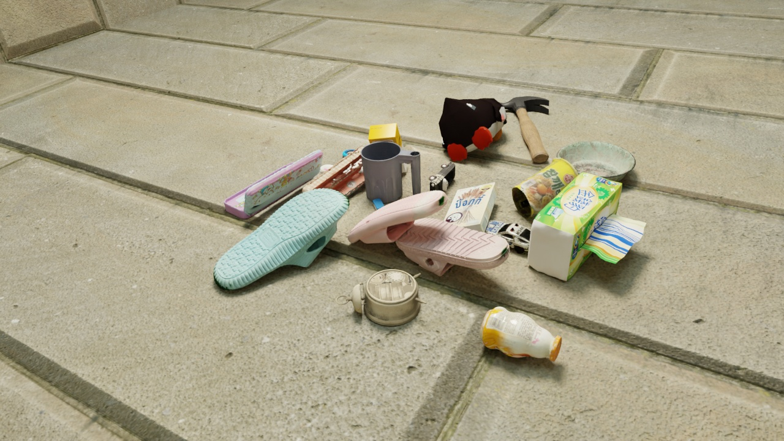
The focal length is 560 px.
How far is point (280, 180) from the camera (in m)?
1.169
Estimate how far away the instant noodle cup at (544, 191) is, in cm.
108.2
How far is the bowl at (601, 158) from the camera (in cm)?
119.2
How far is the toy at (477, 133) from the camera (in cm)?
131.4
